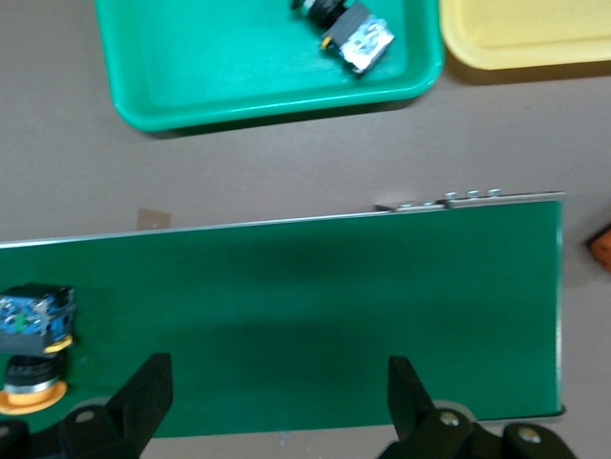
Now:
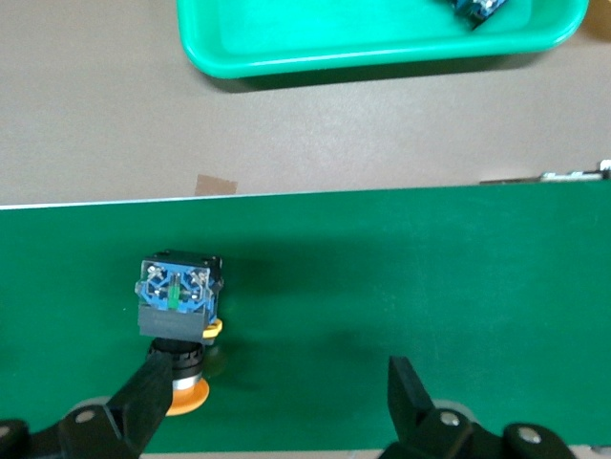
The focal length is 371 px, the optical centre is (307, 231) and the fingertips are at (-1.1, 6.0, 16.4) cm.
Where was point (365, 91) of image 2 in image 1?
[273, 133]
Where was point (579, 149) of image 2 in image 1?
[455, 174]
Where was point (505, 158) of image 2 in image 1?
[394, 184]
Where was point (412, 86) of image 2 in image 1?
[312, 127]
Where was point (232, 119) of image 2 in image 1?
[164, 161]
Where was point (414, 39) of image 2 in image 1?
[310, 90]
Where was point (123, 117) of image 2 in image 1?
[71, 163]
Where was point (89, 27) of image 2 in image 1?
[37, 90]
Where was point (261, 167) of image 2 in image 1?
[190, 200]
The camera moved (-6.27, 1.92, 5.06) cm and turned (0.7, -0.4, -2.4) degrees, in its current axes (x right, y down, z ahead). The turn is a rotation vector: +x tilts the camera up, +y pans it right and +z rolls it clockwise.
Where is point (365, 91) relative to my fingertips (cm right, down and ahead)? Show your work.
Same point in image 1: (273, 133)
Lens distortion: small
Corrected for the turn = (273, 133) rotated by (-0.7, 0.4, 2.4) degrees = (280, 137)
Parallax in x = 280 − 365 = -85 px
Pixels from centre = 280 − 307 = -27 px
Depth = (focal length × move right − pixels from centre × move ahead) ÷ parallax = (371 × (-6.27) − (-27) × 5.06) ÷ (-85) = (-2326.17 − (-136.62)) ÷ (-85) = -2189.55 ÷ (-85) = 25.8 cm
Right of the camera = (x − centre x) × depth ÷ focal length = (365 − 307) × 25.8 ÷ 371 = 4.0 cm
Down from the camera = (y − centre y) × depth ÷ focal length = (91 − 231) × 25.8 ÷ 371 = -9.7 cm
Offset = (right, down, depth) − fingertips = (4.0, -9.7, 25.8) − (-1.1, 6.0, 16.4) = (5.1, -15.7, 9.4) cm
Is that point where the fingertips would close? no
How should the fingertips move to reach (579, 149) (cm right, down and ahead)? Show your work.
Same point in image 1: (455, 174)
Lens distortion: small
Corrected for the turn = (455, 174) rotated by (-0.7, 0.4, 2.4) degrees = (460, 185)
Parallax in x = 460 − 579 = -119 px
Pixels from centre = 460 − 307 = 153 px
Depth = (focal length × move right − pixels from centre × move ahead) ÷ parallax = (371 × (-6.27) − 153 × 5.06) ÷ (-119) = (-2326.17 − 774.18) ÷ (-119) = -3100.35 ÷ (-119) = 26.1 cm
Right of the camera ≈ 19.3 cm
Down from the camera ≈ -5.8 cm
Offset = (right, down, depth) − fingertips = (19.3, -5.8, 26.1) − (-1.1, 6.0, 16.4) = (20.4, -11.8, 9.7) cm
Is that point where the fingertips would close? no
